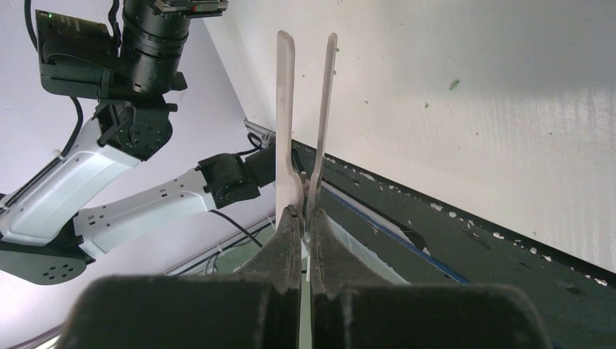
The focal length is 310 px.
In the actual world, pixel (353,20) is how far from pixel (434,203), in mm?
136
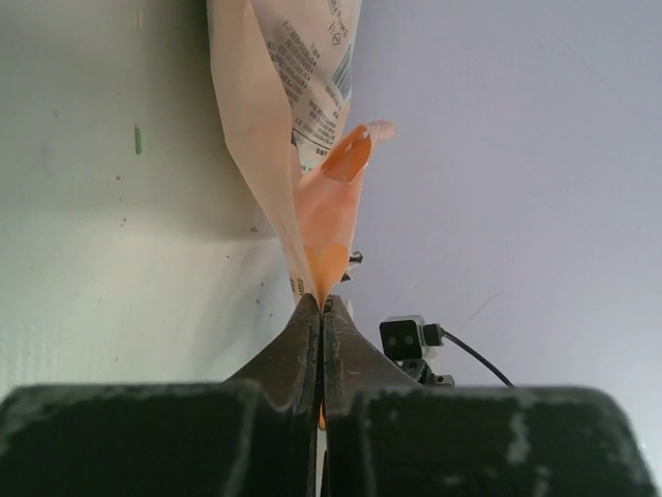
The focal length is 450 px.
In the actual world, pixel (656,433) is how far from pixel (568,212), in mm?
395
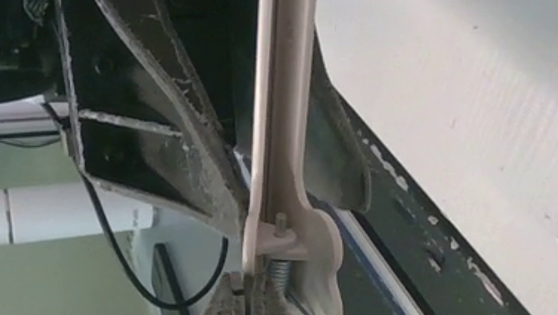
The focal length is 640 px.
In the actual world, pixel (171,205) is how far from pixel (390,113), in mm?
178
